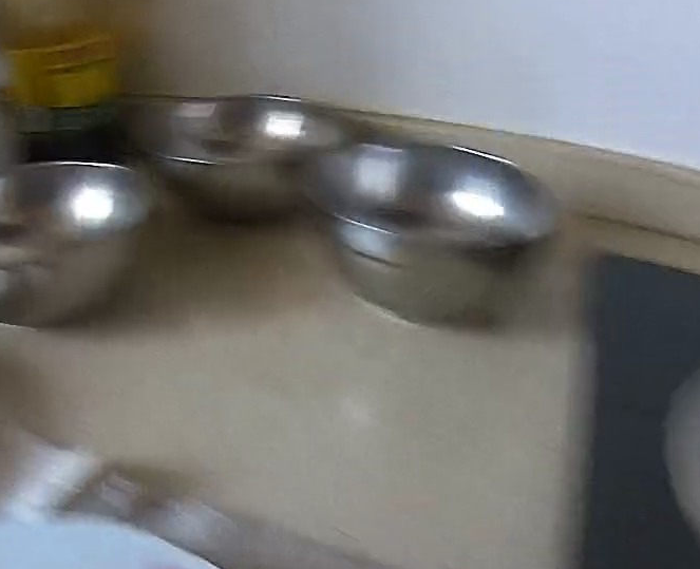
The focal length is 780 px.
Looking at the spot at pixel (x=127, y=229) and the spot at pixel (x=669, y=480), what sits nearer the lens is the spot at pixel (x=669, y=480).
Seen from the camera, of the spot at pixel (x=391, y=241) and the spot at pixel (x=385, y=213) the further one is the spot at pixel (x=385, y=213).
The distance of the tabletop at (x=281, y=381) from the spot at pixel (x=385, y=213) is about 0.11 m.
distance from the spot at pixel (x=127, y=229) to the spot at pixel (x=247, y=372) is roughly 0.08 m
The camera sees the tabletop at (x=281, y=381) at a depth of 0.32 m.
